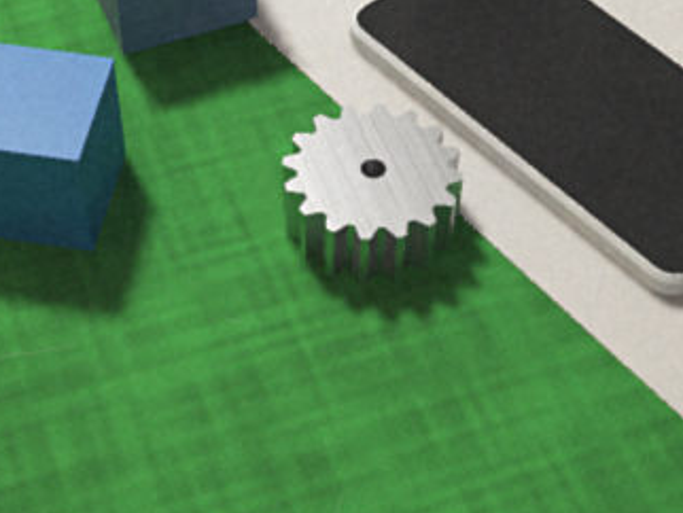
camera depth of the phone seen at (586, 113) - 46 centimeters
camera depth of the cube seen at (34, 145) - 41 centimeters
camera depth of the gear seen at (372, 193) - 43 centimeters
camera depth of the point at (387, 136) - 44 centimeters
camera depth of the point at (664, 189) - 45 centimeters
